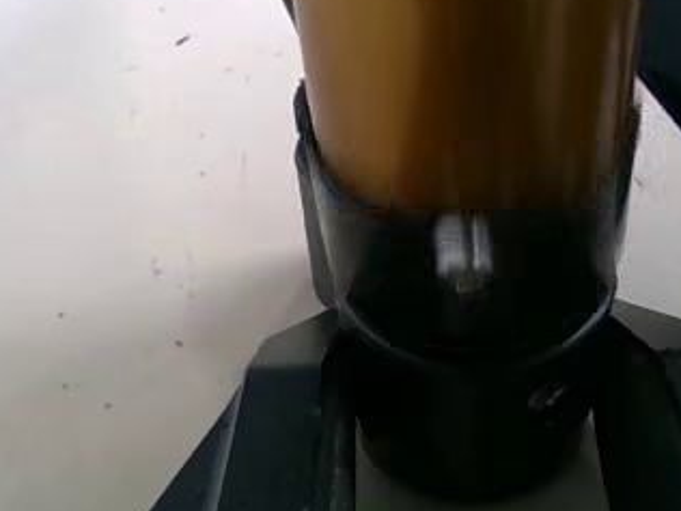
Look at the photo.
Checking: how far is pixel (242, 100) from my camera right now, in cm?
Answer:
14.7 cm.
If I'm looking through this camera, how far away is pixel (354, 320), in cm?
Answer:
8.0 cm.
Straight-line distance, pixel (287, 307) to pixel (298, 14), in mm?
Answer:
55 mm.
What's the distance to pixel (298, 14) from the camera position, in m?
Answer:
0.066 m.
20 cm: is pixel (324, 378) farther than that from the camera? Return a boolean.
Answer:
False
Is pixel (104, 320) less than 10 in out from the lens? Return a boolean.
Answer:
True
